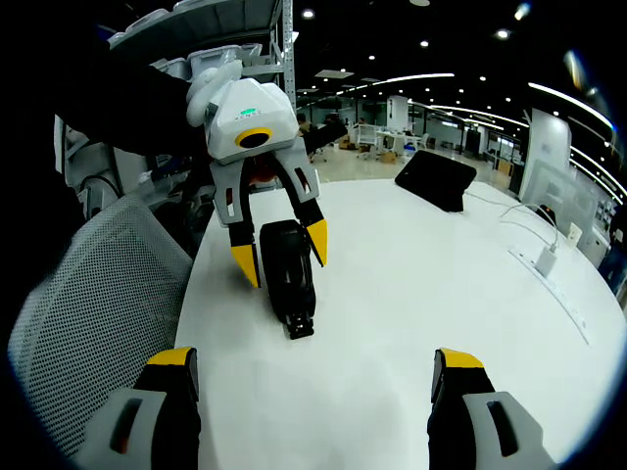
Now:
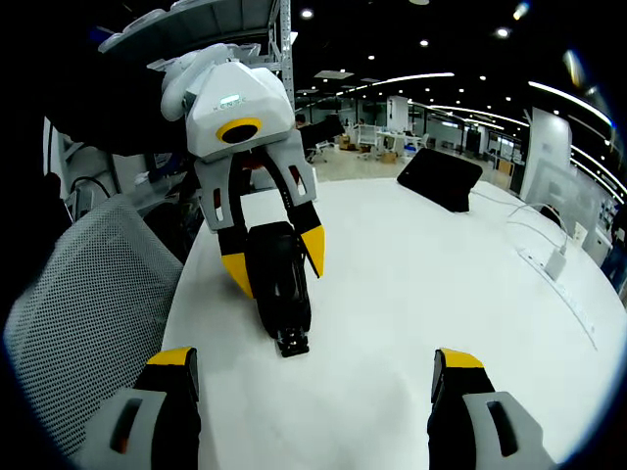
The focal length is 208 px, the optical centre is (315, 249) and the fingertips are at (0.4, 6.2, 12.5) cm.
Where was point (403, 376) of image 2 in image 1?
[400, 373]
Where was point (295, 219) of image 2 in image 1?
[300, 214]
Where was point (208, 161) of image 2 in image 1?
[224, 163]
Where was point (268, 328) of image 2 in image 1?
[277, 314]
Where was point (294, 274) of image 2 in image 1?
[302, 264]
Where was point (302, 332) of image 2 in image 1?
[308, 317]
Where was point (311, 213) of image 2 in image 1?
[315, 209]
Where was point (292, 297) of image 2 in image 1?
[300, 284]
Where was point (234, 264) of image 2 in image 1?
[243, 255]
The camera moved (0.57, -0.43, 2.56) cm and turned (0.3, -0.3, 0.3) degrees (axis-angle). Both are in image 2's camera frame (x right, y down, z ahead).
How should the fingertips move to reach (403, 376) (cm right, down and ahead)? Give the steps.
In image 1: (400, 373)
Lens distortion: too large to triangulate
Estimated depth ≈ 13.6 cm
Right of the camera ≈ 7.2 cm
Down from the camera ≈ 10.4 cm
Offset = (right, down, depth) - fingertips = (7.2, 10.4, 13.6) - (0.4, 6.2, 12.5) = (6.8, 4.2, 1.1) cm
Between the fingers? no
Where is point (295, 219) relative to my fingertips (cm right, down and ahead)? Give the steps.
In image 1: (300, 214)
Lens distortion: small
Corrected for the turn = (300, 214) rotated by (-0.3, 0.3, -0.3) degrees = (301, 215)
Disparity in x = 301 - 295 = 6 px, too small to triangulate
Estimated depth ≈ 17.1 cm
Right of the camera = (x - centre x) · depth / focal length = (295 - 315) · 17.1 / 208 = -1.6 cm
Down from the camera = (y - centre y) · depth / focal length = (219 - 249) · 17.1 / 208 = -2.5 cm
Offset = (right, down, depth) - fingertips = (-1.6, -2.5, 17.1) - (0.4, 6.2, 12.5) = (-2.0, -8.7, 4.6) cm
Between the fingers? no
